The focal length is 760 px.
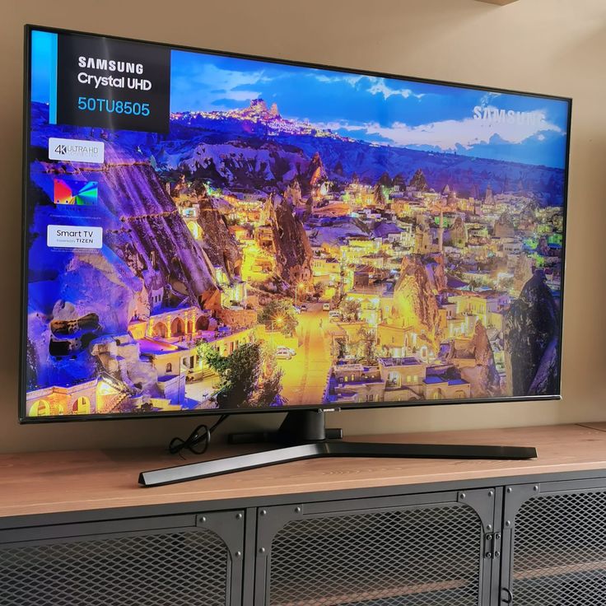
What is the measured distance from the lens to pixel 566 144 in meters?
2.47

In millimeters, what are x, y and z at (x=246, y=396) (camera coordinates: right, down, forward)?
(-153, 253, 2070)

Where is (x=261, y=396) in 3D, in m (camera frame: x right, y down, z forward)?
(-0.11, 0.26, 2.09)

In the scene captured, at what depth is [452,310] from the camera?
231 cm

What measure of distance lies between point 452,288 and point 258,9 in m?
1.03

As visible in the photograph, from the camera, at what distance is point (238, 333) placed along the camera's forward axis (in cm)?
205

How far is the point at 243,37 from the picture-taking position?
2.31 m

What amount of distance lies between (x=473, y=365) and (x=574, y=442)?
46 cm

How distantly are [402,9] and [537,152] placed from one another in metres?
0.65

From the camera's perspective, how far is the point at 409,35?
2.53m

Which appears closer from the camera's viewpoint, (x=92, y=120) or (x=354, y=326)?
(x=92, y=120)

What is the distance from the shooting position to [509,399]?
2404mm

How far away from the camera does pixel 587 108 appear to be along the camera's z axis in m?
2.86

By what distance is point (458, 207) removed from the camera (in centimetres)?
230

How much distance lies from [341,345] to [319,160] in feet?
1.72

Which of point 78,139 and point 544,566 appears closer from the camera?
point 78,139

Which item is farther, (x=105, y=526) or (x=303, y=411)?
(x=303, y=411)

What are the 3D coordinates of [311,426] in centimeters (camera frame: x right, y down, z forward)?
(2, 36, 220)

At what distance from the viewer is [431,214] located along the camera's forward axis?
7.45 ft

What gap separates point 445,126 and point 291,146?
1.70ft

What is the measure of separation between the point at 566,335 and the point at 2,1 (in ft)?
7.03
